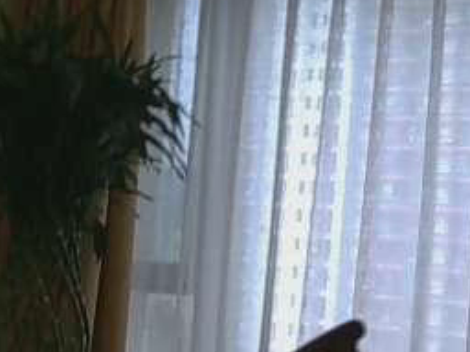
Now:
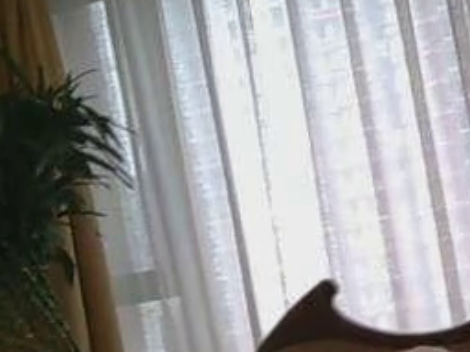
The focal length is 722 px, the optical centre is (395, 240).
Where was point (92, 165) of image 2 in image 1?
[150, 147]
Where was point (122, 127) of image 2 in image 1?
[188, 117]
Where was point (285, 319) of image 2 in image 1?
[304, 349]
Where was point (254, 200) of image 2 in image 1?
[296, 221]
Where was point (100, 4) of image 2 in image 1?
out of view
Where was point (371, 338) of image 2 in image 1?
out of view
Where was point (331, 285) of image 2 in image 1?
[360, 326]
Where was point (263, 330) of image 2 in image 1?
out of view
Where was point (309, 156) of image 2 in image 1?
[362, 192]
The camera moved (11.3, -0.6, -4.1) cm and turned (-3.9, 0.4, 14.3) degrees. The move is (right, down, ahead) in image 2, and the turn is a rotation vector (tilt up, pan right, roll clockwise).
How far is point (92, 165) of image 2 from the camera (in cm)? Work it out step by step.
Same point in image 1: (150, 147)
Lens distortion: small
With the camera's turn undone = (150, 147) rotated by (3.9, -0.4, -14.3) degrees = (121, 162)
Shift in x = 121 - 92 = 29 px
Pixels from centre = 121 - 395 = -274 px
Depth = (focal length * move right - pixels from centre * move ahead) / shift = (722 * 11.3 - (-274) * (-4.1)) / 29 = (8158.6 - 1123.4) / 29 = 7035.2 / 29 = 242.6 cm
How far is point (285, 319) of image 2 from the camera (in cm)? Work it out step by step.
Same point in image 1: (304, 349)
Lens distortion: small
With the camera's turn undone = (304, 349) rotated by (3.9, -0.4, -14.3) degrees = (323, 319)
Shift in x = 323 - 285 = 38 px
Pixels from centre = 323 - 395 = -72 px
Depth = (focal length * move right - pixels from centre * move ahead) / shift = (722 * 11.3 - (-72) * (-4.1)) / 38 = (8158.6 - 295.2) / 38 = 7863.4 / 38 = 206.9 cm
